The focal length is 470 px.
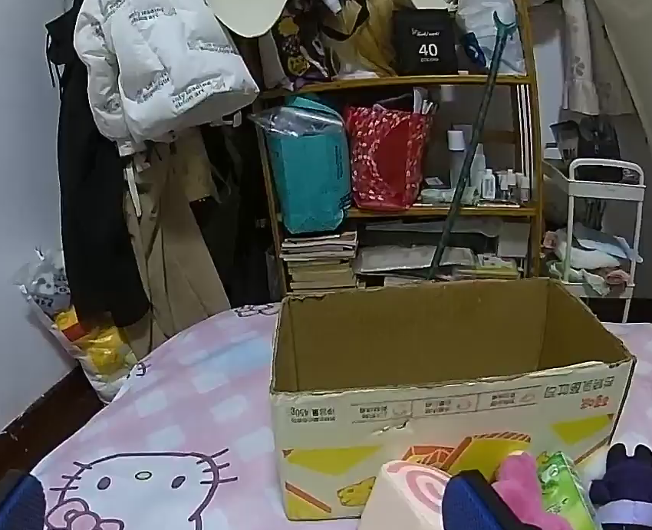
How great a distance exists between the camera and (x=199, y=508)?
1.020 ft

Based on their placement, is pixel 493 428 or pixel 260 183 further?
pixel 260 183

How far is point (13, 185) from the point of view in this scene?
1.01m

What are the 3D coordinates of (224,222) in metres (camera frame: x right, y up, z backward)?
(-0.270, 0.119, -1.255)

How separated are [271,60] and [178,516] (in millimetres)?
1029

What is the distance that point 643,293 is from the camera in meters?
1.34

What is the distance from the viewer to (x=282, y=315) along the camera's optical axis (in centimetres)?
35.9

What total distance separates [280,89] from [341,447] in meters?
1.00

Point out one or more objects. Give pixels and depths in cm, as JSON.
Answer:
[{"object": "purple plush", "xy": [626, 521], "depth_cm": 22.0}, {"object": "green tissue pack", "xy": [570, 505], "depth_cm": 23.5}, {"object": "open cardboard box", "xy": [441, 413], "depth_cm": 26.4}, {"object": "cluttered wooden shelf", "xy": [405, 146], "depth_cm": 110.3}, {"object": "pink-and-white swirl roll cushion", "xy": [405, 521], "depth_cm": 21.9}, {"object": "pink bear plush", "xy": [530, 505], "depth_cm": 23.2}]

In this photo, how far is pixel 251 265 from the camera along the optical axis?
1.29m

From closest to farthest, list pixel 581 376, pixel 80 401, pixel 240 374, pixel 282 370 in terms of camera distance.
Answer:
pixel 581 376 < pixel 282 370 < pixel 240 374 < pixel 80 401

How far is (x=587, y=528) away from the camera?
21.5 cm

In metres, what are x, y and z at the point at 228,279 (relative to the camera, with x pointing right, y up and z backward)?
(-0.257, -0.037, -1.234)

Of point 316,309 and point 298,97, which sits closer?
point 316,309

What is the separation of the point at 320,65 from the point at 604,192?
0.72 meters

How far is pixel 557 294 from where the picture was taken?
379mm

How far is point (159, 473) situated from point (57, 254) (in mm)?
958

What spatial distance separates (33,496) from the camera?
0.263 feet
